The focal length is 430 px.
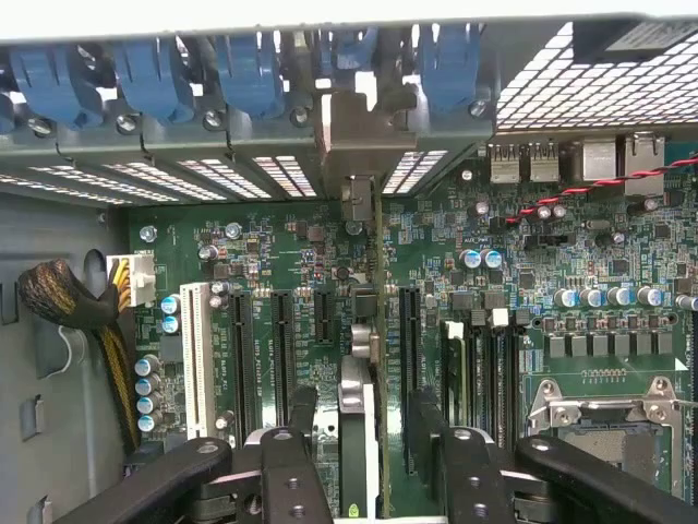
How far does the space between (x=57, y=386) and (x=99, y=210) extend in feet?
0.260

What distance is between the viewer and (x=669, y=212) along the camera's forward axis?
0.207 metres

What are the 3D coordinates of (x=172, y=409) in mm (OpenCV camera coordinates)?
(-87, 71, 211)

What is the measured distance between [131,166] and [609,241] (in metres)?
0.202

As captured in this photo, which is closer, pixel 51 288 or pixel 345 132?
pixel 345 132

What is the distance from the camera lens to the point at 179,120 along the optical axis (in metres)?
0.096

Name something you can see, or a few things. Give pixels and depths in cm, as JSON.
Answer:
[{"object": "gpu", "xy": [359, 430], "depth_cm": 13.5}, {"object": "blue latches", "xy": [247, 72], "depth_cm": 8.4}]

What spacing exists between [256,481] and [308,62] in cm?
9.2

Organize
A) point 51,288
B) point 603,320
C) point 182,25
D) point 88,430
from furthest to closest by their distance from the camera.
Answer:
point 603,320 > point 88,430 > point 51,288 > point 182,25

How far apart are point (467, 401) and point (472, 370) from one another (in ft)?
0.049

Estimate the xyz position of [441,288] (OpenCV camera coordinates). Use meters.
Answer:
(0.045, 0.010, 0.209)

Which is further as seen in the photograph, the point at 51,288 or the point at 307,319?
the point at 307,319

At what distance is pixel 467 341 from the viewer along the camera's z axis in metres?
0.205

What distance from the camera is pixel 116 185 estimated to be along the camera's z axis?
0.147 metres

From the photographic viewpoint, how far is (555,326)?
209 millimetres

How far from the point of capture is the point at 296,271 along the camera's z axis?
0.209 metres

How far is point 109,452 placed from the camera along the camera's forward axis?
198 millimetres

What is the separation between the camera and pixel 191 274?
20.9 cm
